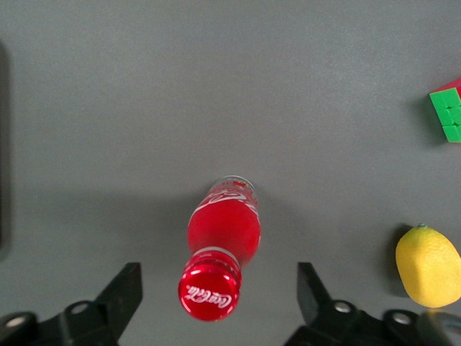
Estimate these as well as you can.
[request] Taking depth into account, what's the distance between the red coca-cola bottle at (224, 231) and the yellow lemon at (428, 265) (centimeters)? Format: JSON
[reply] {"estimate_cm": 22.1}
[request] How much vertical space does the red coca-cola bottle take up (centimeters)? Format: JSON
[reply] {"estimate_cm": 18.4}
